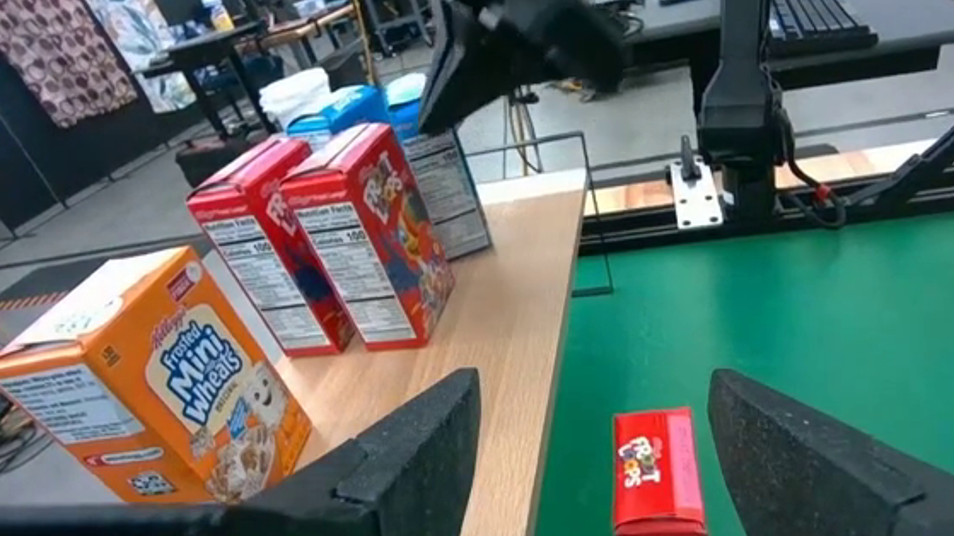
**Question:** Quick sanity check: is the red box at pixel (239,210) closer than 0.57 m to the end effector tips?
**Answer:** yes

